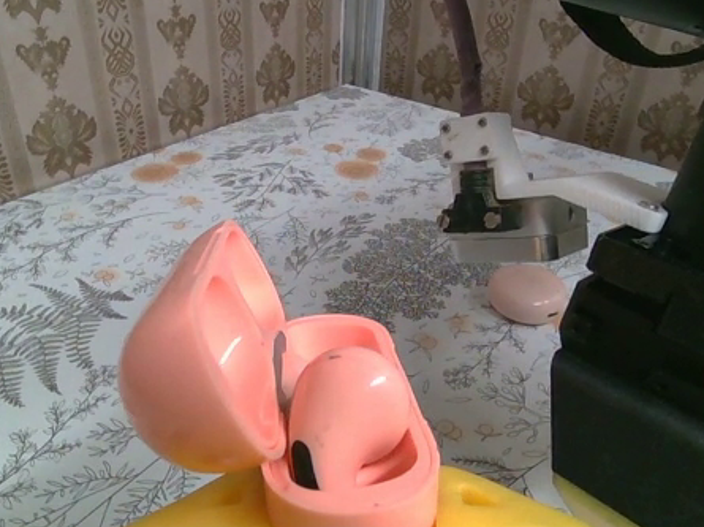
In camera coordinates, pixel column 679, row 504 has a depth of 162 millimetres.
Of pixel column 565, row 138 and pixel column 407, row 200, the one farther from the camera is pixel column 565, row 138.
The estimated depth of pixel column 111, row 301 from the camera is 385 millimetres.
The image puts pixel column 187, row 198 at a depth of 511 millimetres.
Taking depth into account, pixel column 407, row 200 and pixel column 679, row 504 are 386 millimetres apart.
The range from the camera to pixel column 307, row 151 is 607 millimetres.
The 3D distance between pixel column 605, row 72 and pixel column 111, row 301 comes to 564 millimetres.
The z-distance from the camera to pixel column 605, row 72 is 673 millimetres.
